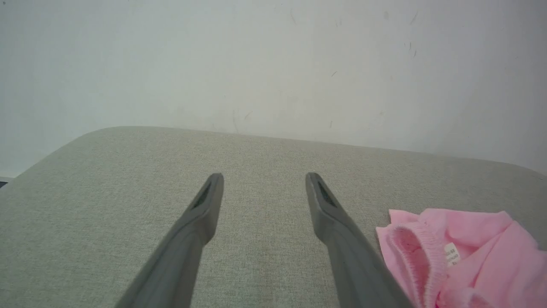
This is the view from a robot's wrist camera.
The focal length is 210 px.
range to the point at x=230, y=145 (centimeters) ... 37.8
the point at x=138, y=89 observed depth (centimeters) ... 52.8
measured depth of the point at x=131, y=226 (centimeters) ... 21.1
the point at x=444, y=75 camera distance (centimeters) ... 50.6
